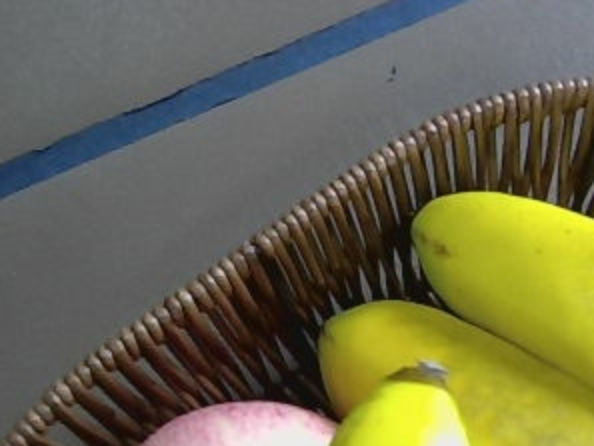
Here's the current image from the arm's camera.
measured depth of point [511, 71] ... 300 millimeters
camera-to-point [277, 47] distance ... 296 millimeters
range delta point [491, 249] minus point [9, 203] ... -57 millimeters
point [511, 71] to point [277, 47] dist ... 75 millimeters
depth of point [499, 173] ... 262 millimeters
